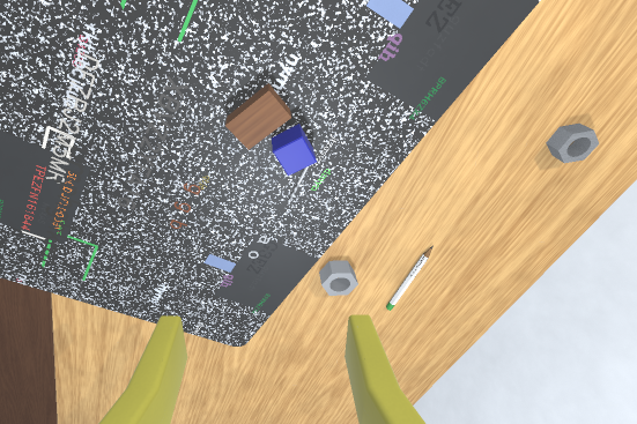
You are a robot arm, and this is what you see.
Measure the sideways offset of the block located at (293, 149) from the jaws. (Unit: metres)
0.020 metres right
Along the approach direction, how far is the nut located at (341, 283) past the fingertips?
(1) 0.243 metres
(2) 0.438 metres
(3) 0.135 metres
1
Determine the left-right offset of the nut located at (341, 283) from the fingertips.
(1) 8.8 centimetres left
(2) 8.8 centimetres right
2
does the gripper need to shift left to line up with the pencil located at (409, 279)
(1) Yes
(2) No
2
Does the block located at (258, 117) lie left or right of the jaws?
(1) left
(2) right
1
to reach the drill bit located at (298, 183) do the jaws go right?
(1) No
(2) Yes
2
